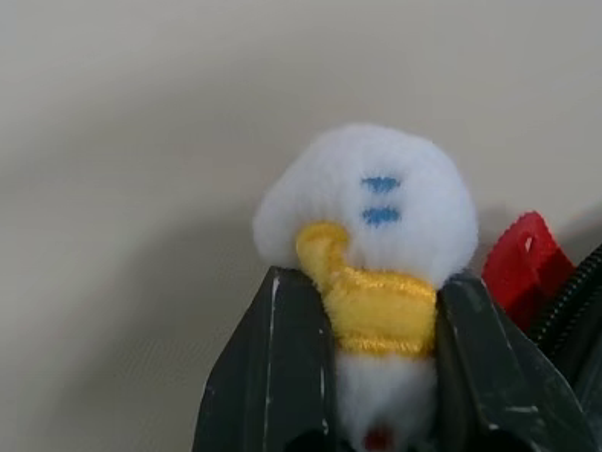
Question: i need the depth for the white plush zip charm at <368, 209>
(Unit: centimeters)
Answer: Maybe 8.0 centimeters.

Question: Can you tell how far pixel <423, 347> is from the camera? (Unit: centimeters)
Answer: Approximately 7.5 centimeters.

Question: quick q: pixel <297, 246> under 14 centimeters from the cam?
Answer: yes

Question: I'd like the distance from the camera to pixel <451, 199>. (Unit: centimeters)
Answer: I'd estimate 8.6 centimeters.

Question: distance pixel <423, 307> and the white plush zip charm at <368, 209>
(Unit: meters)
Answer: Roughly 0.015 meters.

